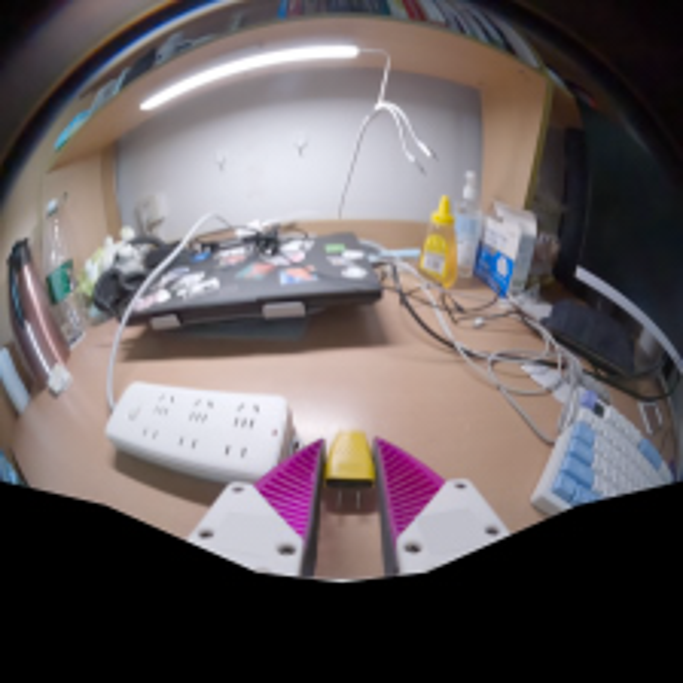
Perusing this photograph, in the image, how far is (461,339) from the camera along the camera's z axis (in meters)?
0.304

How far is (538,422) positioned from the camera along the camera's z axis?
0.197 meters

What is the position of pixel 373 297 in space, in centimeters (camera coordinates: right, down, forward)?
(3.4, -4.7, 28.5)

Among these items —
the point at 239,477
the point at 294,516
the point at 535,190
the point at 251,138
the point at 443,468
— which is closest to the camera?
the point at 294,516

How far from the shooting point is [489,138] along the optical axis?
1.183 feet

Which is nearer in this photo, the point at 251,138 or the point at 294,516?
the point at 294,516

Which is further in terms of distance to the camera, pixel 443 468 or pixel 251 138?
pixel 251 138

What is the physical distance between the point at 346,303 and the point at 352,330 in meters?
0.048

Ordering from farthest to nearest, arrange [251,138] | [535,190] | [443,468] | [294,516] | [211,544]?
1. [251,138]
2. [535,190]
3. [443,468]
4. [294,516]
5. [211,544]

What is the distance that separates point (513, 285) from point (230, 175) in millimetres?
699

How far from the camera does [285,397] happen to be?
0.240 meters

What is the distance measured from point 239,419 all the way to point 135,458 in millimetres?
123

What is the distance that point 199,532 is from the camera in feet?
0.201

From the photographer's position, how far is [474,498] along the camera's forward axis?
81 mm

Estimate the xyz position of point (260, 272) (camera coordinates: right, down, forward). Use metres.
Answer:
(-0.104, -0.087, 0.325)

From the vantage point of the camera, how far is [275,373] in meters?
0.265

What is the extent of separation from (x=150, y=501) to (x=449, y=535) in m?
0.214

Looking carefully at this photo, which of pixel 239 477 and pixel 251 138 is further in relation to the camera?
pixel 251 138

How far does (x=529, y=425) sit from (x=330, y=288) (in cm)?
24.8

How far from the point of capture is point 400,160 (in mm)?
555

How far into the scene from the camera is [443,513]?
2.98 inches

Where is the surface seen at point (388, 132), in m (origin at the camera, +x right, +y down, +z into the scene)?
(0.117, -0.522, 0.508)

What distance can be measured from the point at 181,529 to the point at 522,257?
1.764 ft
